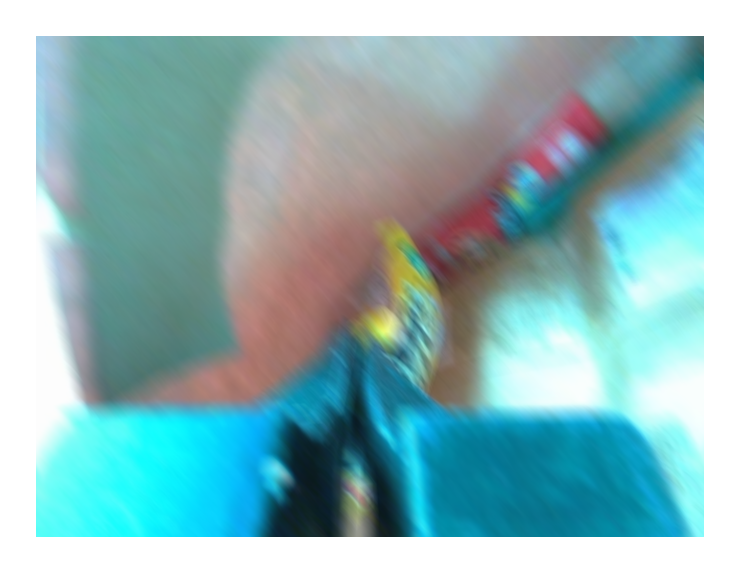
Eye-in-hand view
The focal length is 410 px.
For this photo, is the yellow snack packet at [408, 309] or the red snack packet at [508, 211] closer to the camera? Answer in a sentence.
It's the yellow snack packet.

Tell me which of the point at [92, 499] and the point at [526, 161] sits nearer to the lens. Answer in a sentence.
The closer one is the point at [92, 499].

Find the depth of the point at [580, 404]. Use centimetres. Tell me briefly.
Maybe 18.8 centimeters.

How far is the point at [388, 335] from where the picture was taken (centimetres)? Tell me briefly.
Roughly 13.2 centimeters.

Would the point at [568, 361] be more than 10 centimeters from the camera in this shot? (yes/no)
yes

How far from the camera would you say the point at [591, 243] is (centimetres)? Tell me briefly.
Maybe 20.5 centimeters.

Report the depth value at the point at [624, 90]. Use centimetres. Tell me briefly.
Somewhere near 24.1 centimeters.

